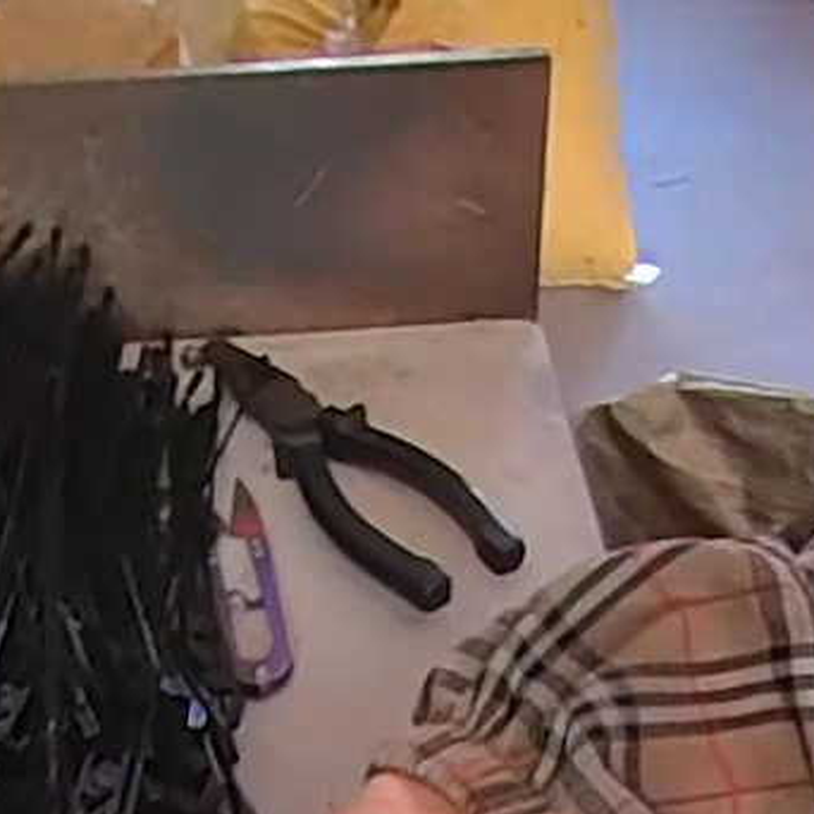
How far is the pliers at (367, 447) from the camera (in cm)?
48.5
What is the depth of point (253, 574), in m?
0.429
